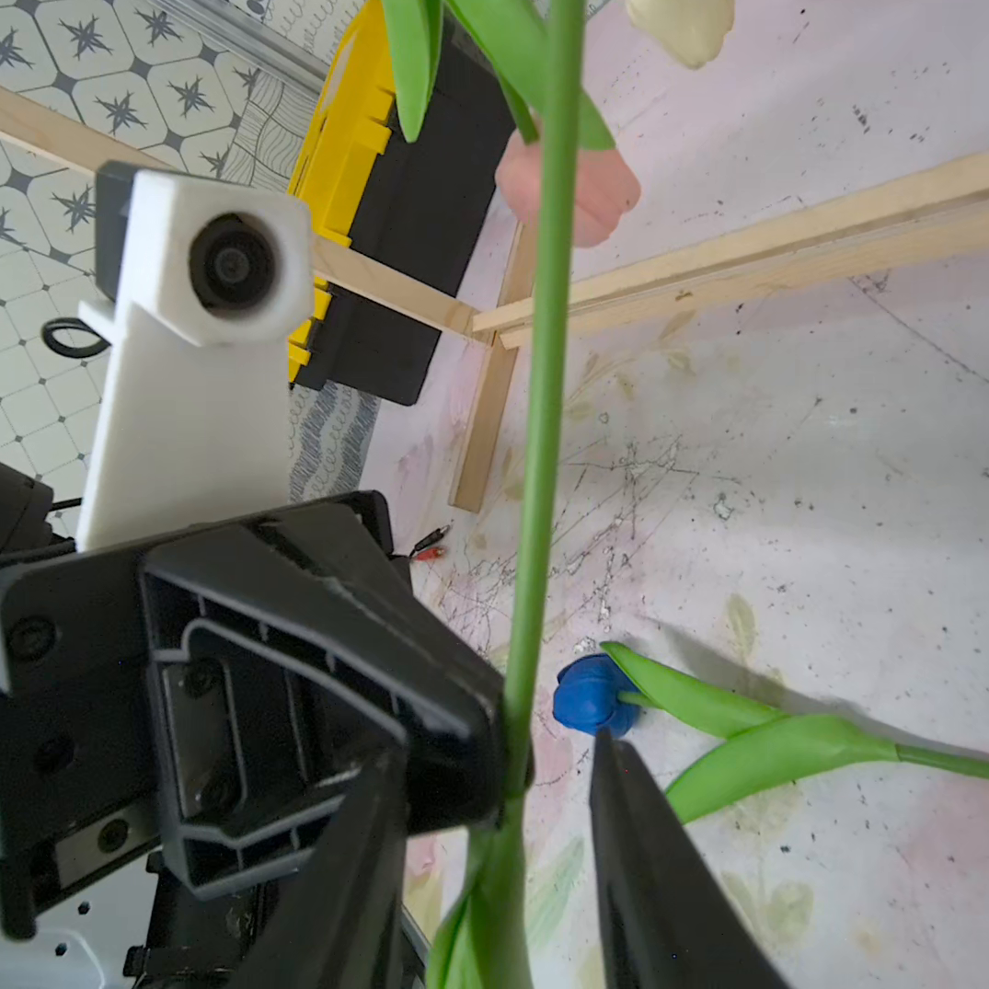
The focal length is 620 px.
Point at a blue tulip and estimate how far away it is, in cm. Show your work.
Position in the image: (593, 697)
Edge pixels: (555, 691), (625, 696)
Size in pixels = √((625 − 555)² + (696 − 691)²) = 70 px
Physical size ≈ 3.4 cm
Distance from the camera = focal length × physical size / size in pixels = 620 × 3.4 / 70 = 30.1 cm
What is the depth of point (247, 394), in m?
0.15
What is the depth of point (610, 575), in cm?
34.8
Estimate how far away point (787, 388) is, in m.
0.29
